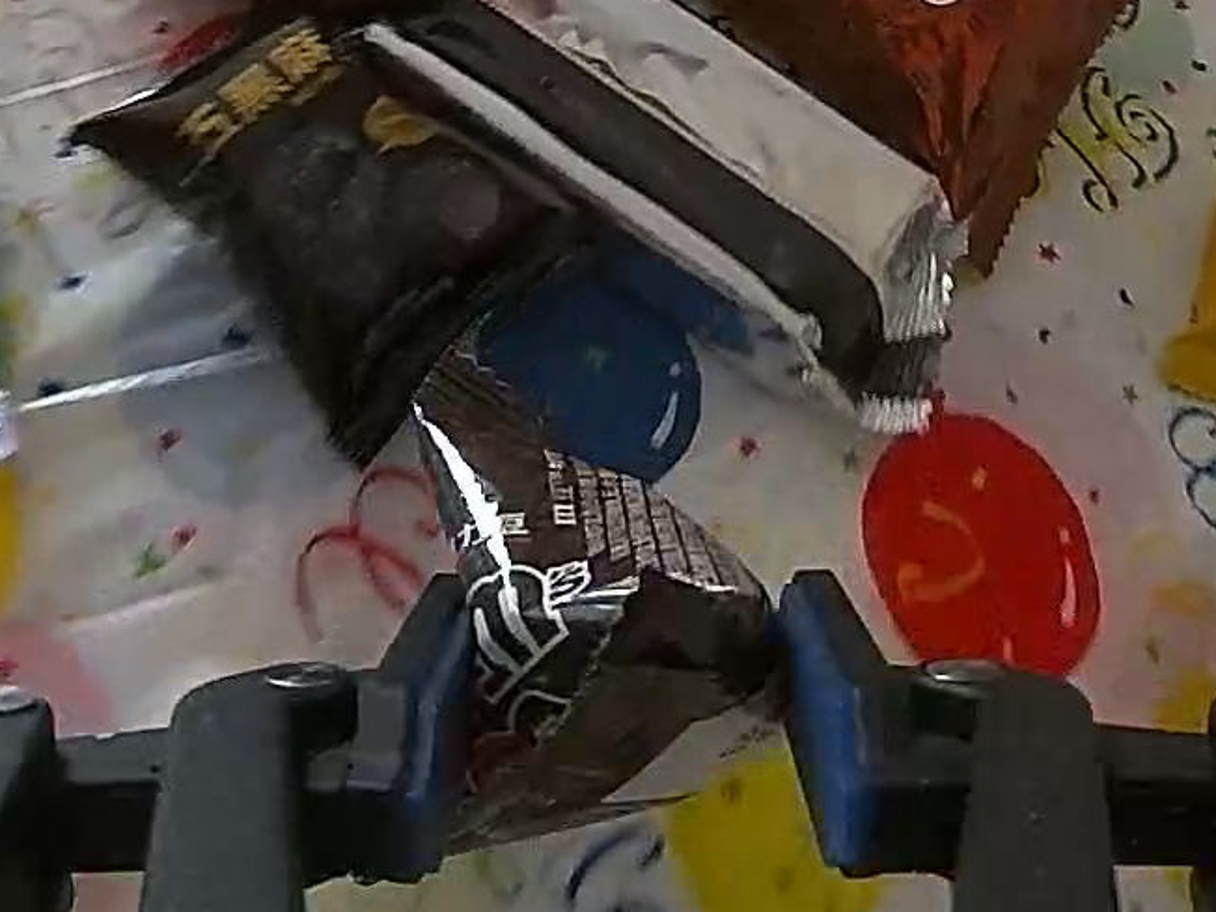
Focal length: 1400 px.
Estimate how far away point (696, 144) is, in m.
0.239
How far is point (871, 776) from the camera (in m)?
0.101
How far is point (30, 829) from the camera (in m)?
0.083
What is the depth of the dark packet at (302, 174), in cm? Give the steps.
Physical size ≈ 6.0 cm
Endpoints: (194, 66), (460, 333)
Size in pixels = √((460 − 194)² + (333 − 66)²) = 377 px
Distance from the camera = focal length × physical size / size in pixels = 1400 × 6.0 / 377 = 22.3 cm
